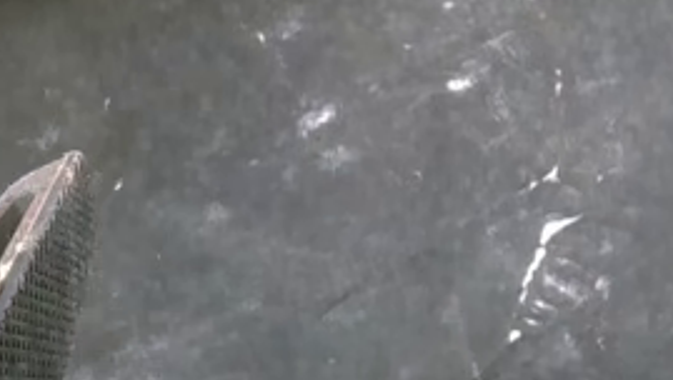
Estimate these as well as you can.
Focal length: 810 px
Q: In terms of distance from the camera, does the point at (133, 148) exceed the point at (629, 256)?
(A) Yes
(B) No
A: (B)
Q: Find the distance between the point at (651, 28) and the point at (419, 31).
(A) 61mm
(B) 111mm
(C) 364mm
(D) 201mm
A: (B)
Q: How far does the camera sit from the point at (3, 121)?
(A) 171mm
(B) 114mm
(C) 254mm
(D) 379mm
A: (C)
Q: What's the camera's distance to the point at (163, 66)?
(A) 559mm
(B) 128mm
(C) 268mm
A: (C)
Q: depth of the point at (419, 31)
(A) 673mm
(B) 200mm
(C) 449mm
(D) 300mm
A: (D)
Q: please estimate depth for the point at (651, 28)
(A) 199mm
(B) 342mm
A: (B)
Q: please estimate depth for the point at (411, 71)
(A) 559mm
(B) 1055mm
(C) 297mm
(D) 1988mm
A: (C)
